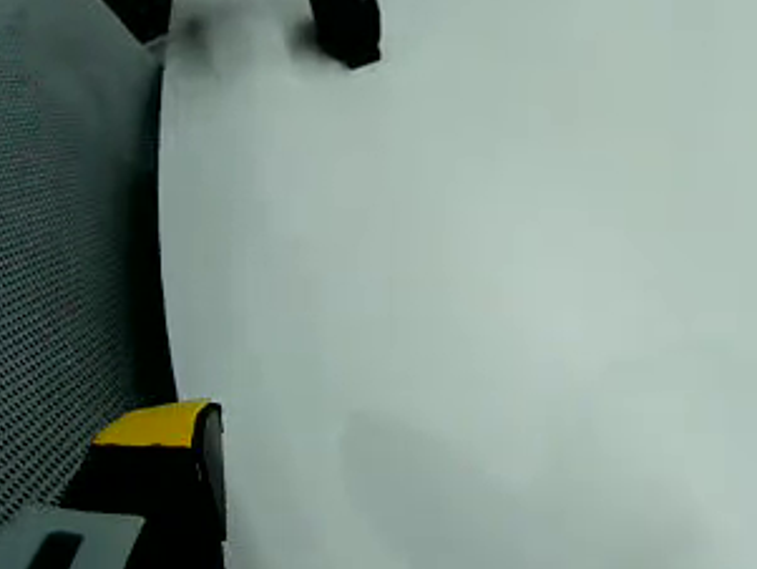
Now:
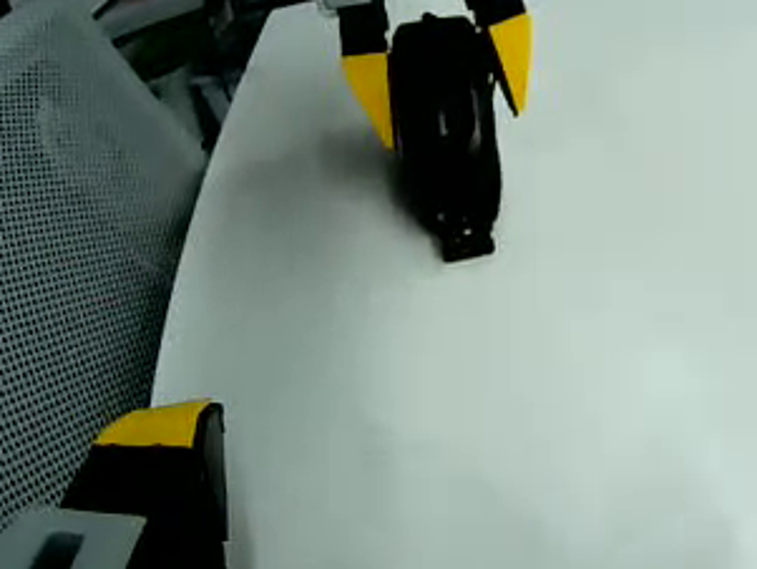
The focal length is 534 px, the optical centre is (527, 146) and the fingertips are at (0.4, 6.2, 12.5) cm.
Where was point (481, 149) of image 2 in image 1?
out of view
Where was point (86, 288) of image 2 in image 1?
[80, 191]
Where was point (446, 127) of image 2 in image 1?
out of view
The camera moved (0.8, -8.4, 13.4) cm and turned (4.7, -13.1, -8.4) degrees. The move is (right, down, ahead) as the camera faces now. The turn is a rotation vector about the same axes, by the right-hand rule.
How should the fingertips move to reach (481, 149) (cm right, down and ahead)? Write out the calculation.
Same point in image 1: out of view, so can't triangulate
Depth by eye ≈ 23.7 cm
Right of the camera = (x − centre x) × depth / focal length = (481 − 527) × 23.7 / 534 = -2.0 cm
Down from the camera = (y − centre y) × depth / focal length = (149 − 146) × 23.7 / 534 = 0.1 cm
Offset = (right, down, depth) − fingertips = (-2.0, 0.1, 23.7) − (0.4, 6.2, 12.5) = (-2.4, -6.1, 11.2) cm
Between the fingers? no
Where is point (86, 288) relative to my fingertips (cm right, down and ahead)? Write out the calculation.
Same point in image 1: (80, 191)
Lens distortion: too large to triangulate
Depth by eye ≈ 18.9 cm
Right of the camera ≈ -21.7 cm
Down from the camera ≈ 6.9 cm
Offset = (right, down, depth) − fingertips = (-21.7, 6.9, 18.9) − (0.4, 6.2, 12.5) = (-22.1, 0.7, 6.4) cm
Between the fingers? no
